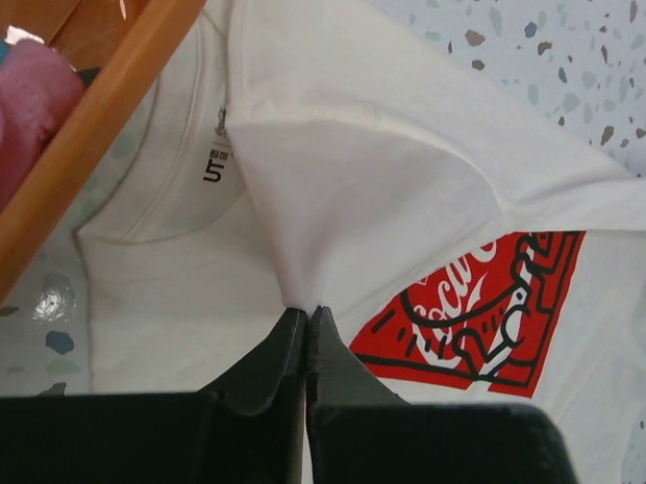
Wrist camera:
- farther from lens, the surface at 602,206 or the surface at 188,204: surface at 602,206
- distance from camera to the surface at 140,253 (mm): 246
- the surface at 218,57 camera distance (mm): 248
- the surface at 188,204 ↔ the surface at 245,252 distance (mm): 48
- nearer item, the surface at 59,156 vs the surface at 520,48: surface at 59,156
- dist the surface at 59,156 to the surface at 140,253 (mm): 127
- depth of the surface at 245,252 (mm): 272
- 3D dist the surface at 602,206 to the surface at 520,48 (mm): 177
